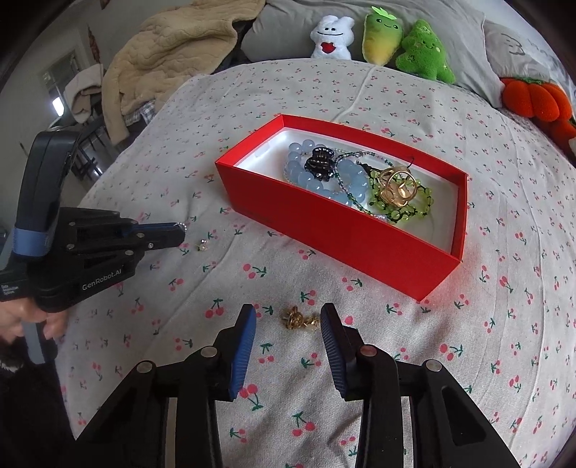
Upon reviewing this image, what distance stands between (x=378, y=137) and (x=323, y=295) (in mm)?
133

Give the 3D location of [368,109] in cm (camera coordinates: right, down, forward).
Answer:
(12.3, -22.3, 27.5)

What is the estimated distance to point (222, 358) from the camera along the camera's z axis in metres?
0.073

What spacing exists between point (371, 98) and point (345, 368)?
38.3 cm

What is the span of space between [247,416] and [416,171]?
0.210 meters

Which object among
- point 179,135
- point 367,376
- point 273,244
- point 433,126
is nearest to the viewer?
point 367,376

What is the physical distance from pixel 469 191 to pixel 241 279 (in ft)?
0.805

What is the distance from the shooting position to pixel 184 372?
62 mm

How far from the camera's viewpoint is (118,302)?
15.7cm

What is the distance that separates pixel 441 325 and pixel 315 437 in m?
0.109

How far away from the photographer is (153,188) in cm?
24.1

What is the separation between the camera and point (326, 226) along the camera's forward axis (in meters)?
0.137

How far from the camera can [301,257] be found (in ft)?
0.536

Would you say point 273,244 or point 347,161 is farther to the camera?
point 273,244

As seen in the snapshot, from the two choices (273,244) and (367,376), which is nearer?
(367,376)

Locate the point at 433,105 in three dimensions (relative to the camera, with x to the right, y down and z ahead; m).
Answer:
(0.233, -0.237, 0.240)

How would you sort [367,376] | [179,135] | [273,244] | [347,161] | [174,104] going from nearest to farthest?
[367,376] → [347,161] → [273,244] → [179,135] → [174,104]

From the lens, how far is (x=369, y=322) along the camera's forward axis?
13.2cm

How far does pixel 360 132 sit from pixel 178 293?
0.199 meters

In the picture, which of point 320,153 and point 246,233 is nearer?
point 320,153

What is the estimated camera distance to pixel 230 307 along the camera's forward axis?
15.0 centimetres

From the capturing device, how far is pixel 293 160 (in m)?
0.162

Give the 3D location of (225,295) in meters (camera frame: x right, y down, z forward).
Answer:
(-0.046, 0.031, 0.156)
